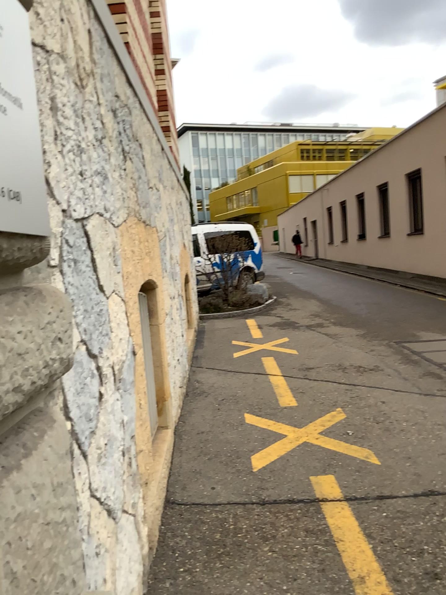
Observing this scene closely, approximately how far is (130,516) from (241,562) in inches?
27.8

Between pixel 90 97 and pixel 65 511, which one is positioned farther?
pixel 90 97

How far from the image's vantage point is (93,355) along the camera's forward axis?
1.52 metres

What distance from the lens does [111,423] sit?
1841 mm

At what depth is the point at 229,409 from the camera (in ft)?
13.7

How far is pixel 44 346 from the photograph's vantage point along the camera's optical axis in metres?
0.87

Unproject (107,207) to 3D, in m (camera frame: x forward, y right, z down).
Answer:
(1.85, -0.43, -0.32)

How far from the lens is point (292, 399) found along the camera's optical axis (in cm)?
430

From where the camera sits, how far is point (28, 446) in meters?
0.84

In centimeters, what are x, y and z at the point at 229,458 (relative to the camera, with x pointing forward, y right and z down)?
(324, 5, 109)

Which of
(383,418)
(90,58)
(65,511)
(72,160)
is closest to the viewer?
(65,511)

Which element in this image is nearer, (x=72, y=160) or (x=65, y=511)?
(x=65, y=511)

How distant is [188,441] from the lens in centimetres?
352

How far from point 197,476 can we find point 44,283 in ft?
7.79

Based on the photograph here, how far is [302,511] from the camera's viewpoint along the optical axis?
8.55 ft

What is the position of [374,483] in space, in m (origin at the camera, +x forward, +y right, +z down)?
(2.82, 0.87, 1.10)

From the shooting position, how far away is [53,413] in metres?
0.95

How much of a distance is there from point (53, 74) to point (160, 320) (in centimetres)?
212

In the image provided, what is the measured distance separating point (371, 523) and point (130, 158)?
7.33 ft

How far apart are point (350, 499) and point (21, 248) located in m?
2.43

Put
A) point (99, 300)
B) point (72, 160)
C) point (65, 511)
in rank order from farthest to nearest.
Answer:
point (99, 300) → point (72, 160) → point (65, 511)

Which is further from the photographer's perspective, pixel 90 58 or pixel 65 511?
pixel 90 58

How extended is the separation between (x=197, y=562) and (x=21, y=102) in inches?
80.6
